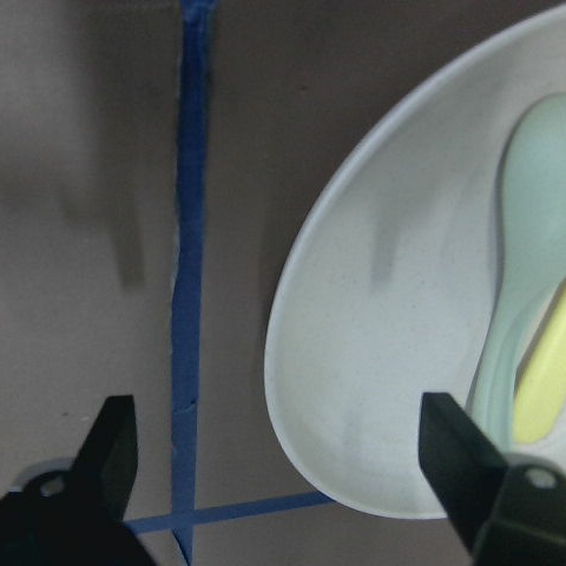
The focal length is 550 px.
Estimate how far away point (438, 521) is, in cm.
29.0
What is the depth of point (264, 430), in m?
0.23
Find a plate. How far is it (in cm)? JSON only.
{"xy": [387, 289], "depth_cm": 20.2}
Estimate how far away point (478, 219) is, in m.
0.20
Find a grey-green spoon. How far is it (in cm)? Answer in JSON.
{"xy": [552, 173], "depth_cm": 17.4}
